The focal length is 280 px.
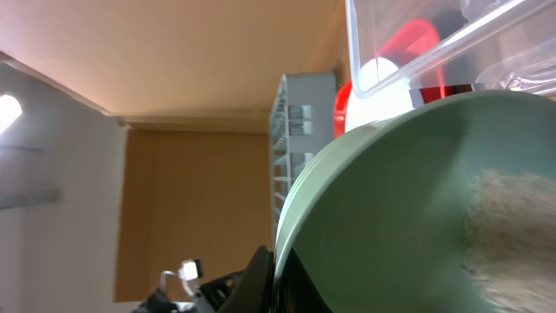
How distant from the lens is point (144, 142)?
108.2 cm

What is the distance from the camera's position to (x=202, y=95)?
889 mm

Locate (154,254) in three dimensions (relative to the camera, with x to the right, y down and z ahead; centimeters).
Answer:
(-44.7, 36.4, 103.5)

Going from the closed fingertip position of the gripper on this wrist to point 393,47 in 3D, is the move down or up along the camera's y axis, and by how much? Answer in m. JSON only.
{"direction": "up", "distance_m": 0.143}

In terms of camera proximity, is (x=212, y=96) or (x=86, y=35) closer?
(x=86, y=35)

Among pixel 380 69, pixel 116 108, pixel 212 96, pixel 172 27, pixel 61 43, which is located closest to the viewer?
pixel 380 69

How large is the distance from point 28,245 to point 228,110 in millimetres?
2372

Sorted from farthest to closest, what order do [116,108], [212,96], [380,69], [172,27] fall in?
[116,108] → [212,96] → [172,27] → [380,69]

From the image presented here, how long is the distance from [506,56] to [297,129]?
1.275 feet

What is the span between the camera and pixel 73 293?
7.415 feet

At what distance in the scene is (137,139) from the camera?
1.075 m

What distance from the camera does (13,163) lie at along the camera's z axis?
2292mm

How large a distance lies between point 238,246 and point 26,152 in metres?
2.336

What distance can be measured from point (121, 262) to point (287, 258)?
1.149 m

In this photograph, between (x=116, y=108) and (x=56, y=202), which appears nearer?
(x=116, y=108)

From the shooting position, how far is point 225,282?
554 mm

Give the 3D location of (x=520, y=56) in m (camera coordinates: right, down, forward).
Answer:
(0.148, -0.060, 0.168)

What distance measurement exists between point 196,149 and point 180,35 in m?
0.565

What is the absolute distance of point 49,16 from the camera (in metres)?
0.543

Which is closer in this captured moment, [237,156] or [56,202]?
[237,156]

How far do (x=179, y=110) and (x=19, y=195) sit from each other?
2.204m

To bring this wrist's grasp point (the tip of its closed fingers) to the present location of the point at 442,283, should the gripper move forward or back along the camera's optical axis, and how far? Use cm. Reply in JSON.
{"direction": "forward", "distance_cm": 5.0}

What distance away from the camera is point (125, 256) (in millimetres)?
1018

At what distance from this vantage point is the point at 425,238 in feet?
0.460

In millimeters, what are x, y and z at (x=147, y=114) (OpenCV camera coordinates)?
(-467, -151, 1026)

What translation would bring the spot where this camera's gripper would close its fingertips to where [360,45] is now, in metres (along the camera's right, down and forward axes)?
(0.055, -0.105, 0.085)

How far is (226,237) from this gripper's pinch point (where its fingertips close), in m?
1.019
